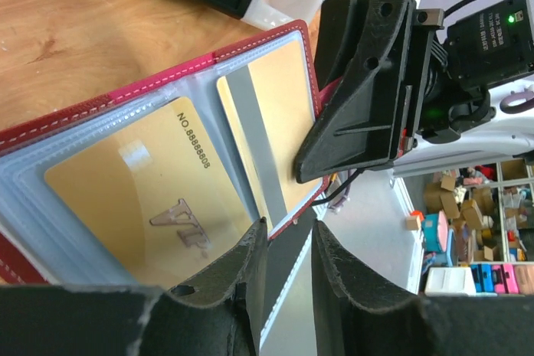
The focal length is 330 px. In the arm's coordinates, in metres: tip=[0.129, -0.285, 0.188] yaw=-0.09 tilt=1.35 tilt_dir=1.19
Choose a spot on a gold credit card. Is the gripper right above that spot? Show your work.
Gold credit card: at (144, 185)
Where the gripper would land: (105, 252)
Gap right in the picture ≈ -0.054 m (measured parallel to the ground, though from here the point appears right of the landing spot)
Gap up in the picture ≈ 0.009 m
Picture right, in the arm's axes = (cos(yaw), sin(yaw)) = (cos(-0.09), sin(-0.09)) = (0.996, -0.090)
Picture up, in the arm's axes = (-sin(yaw), cos(yaw)) = (0.090, 0.996)
Move = gap right · picture right + gap up · picture up = -0.054 · (0.996, -0.090) + 0.009 · (0.090, 0.996) = (-0.053, 0.014) m
Goal = tip + move = (0.129, -0.285) + (-0.053, 0.014) = (0.076, -0.271) m
Distance to move = √((-0.053)² + 0.014²) = 0.055 m
Lined up (within 0.02 m)? 0.055 ≥ 0.02, so no
